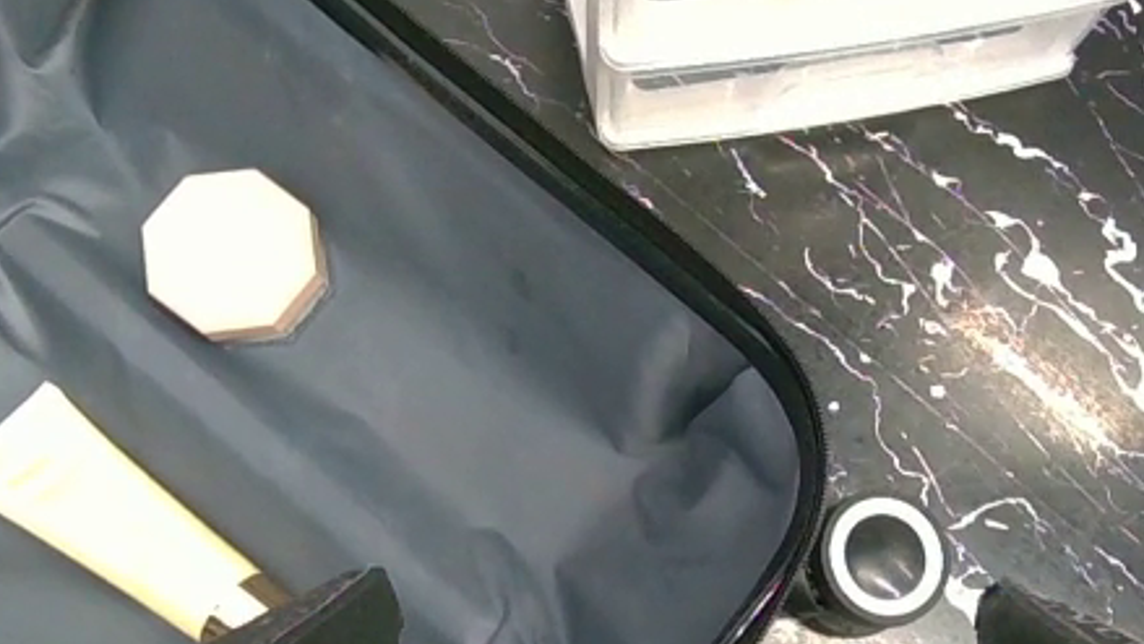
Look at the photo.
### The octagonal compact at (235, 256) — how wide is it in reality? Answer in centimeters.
6.7 cm

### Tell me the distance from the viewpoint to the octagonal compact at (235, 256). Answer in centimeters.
39.1 cm

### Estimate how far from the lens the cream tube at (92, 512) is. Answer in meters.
0.389 m

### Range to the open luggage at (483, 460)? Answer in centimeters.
42.2 cm

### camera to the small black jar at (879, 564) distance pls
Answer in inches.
15.6 in

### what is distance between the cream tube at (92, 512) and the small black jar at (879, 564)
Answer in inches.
12.0 in

